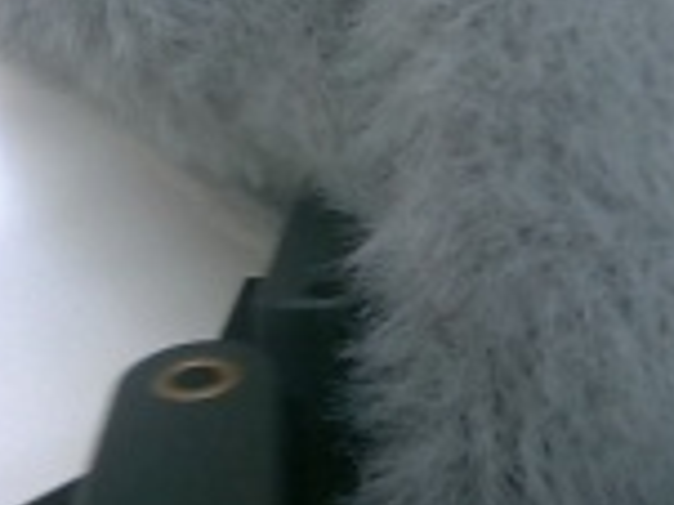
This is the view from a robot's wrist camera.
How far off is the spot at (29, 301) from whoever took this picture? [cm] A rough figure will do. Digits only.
14
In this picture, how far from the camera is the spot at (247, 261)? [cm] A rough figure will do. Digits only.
14
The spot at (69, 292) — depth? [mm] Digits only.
141
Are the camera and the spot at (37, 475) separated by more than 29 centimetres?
no
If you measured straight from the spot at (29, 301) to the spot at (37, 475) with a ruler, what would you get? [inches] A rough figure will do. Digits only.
1
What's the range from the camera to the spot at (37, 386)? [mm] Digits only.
138
